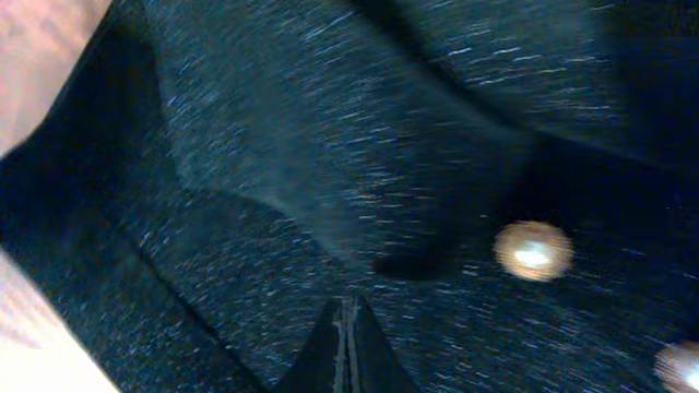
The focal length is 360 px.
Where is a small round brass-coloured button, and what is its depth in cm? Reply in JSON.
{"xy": [532, 247], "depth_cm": 14.5}
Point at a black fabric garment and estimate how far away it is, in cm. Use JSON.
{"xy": [285, 147], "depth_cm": 18.6}
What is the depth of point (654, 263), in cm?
14.0
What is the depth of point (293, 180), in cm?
18.6
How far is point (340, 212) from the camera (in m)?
0.18
